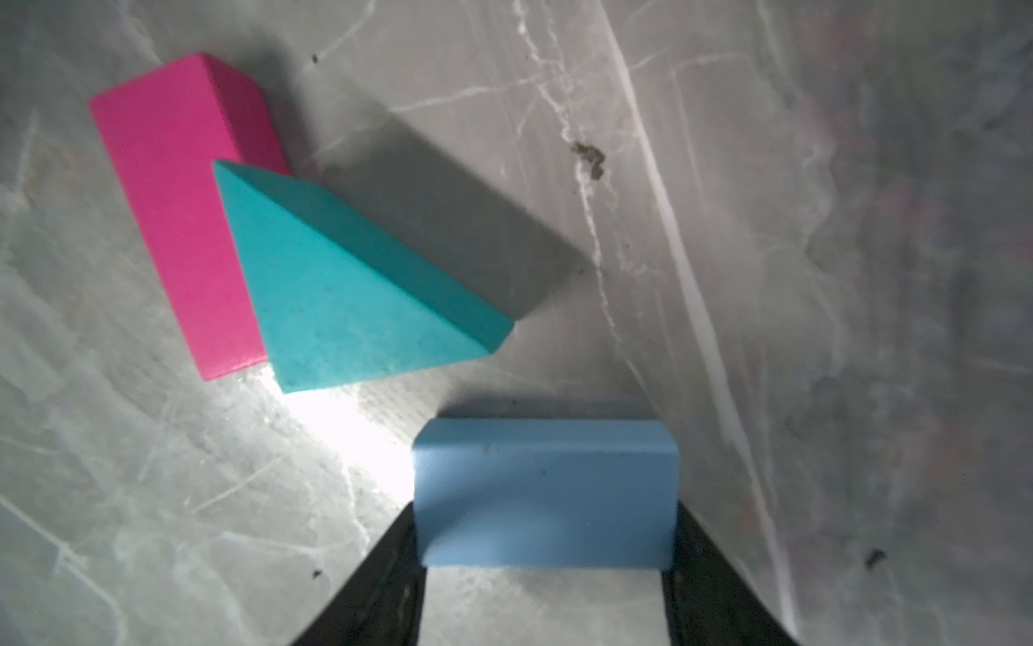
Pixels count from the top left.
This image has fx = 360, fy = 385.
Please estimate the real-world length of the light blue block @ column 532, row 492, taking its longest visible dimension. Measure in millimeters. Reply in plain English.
In real life, the light blue block @ column 532, row 492 is about 57 mm long.

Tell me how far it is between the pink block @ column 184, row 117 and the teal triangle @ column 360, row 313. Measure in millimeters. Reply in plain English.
The straight-line distance between the pink block @ column 184, row 117 and the teal triangle @ column 360, row 313 is 55 mm.

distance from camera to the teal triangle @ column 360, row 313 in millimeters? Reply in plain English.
The teal triangle @ column 360, row 313 appears at a camera distance of 65 mm.

